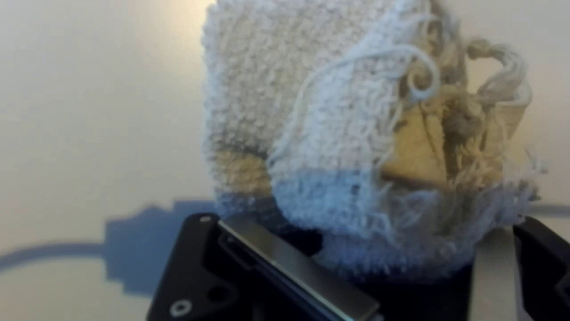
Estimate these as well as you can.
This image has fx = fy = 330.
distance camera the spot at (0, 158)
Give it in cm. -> 13.1 centimeters
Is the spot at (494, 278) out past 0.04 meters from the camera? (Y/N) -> Y
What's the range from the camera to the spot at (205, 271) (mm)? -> 85 millimeters
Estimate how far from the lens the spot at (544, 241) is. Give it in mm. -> 93 millimeters
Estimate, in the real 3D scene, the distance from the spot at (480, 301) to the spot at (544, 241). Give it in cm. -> 3.7 centimeters
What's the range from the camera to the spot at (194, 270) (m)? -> 0.086 meters
